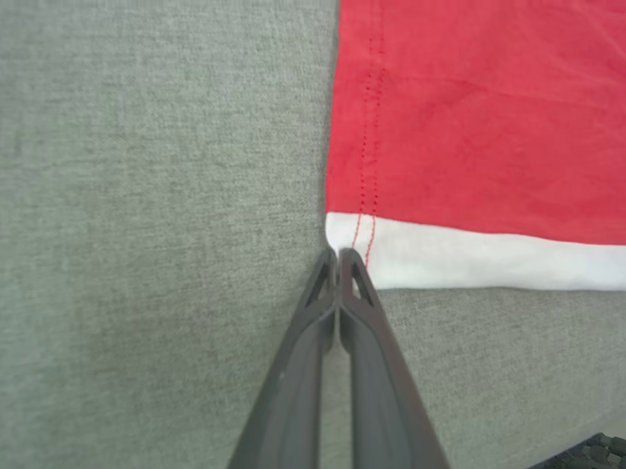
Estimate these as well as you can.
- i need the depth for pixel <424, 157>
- Looks like 111 mm.
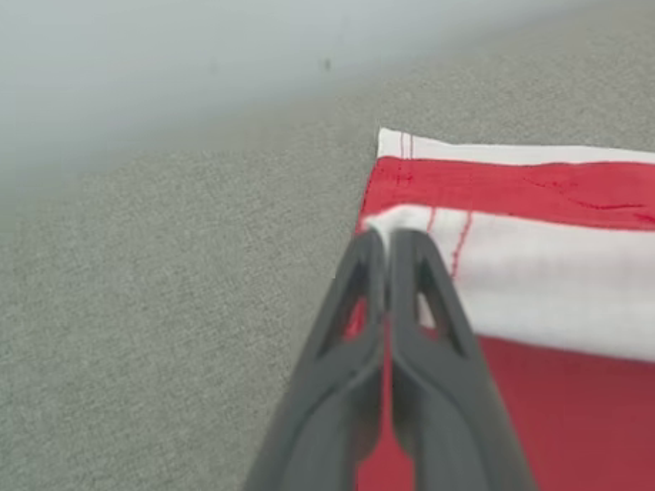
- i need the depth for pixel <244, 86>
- Looks like 511 mm.
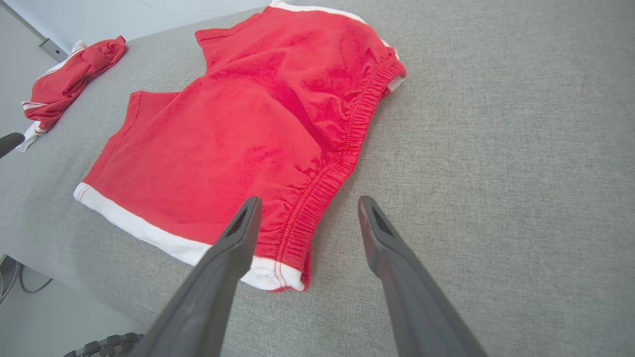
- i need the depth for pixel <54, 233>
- Looks like 279 mm.
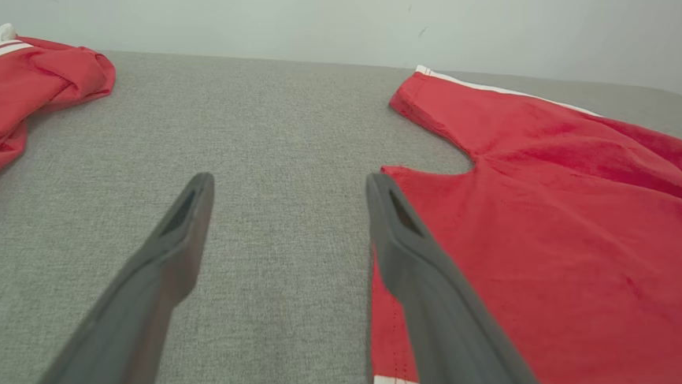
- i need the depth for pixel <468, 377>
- Looks like 63 mm.
